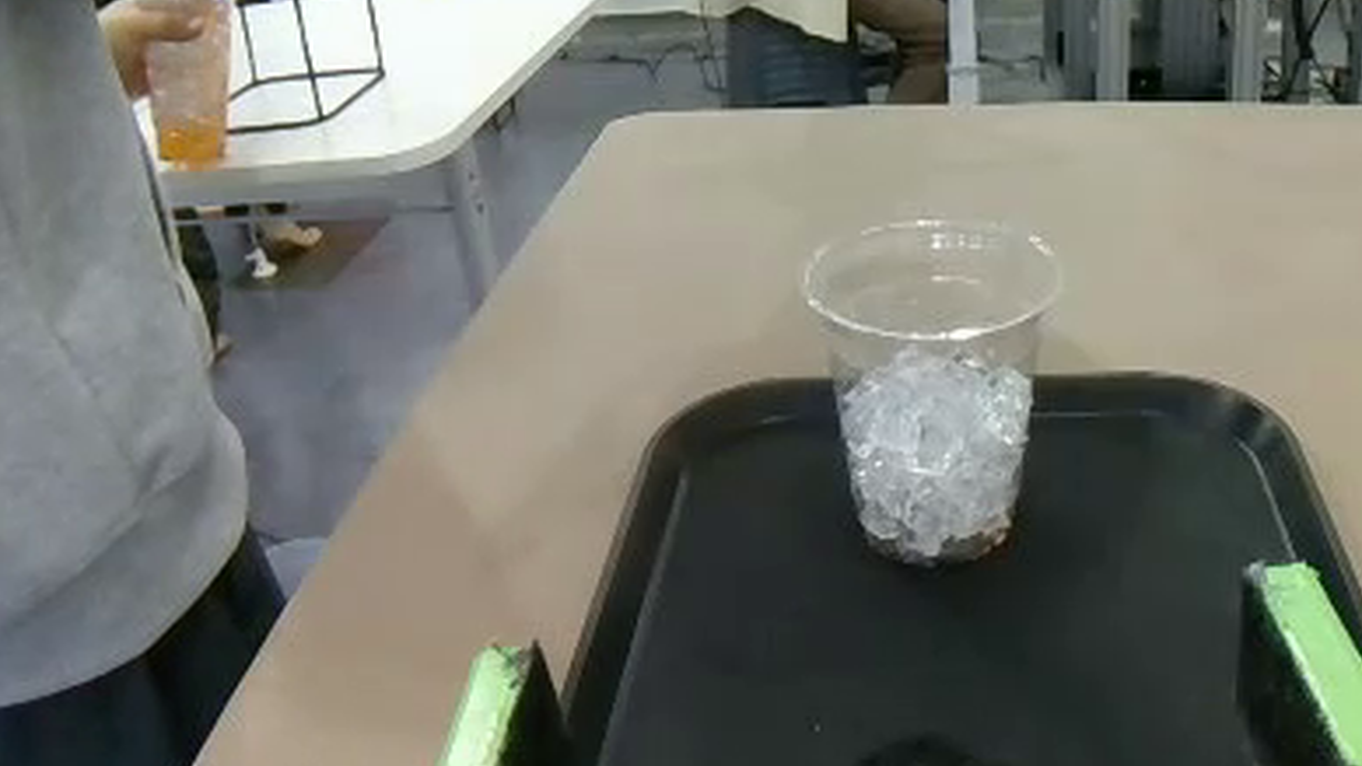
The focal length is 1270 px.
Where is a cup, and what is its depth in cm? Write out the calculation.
Pixel: (912, 295)
Edges: (931, 222), (931, 561)
Size in the image = 561 - 222 = 339 px
Physical size ~ 12.5 cm
Depth = focal length * physical size / size in the image = 1270 * 12.5 / 339 = 46.8 cm
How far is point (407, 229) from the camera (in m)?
3.023
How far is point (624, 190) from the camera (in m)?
0.800
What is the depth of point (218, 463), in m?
0.576
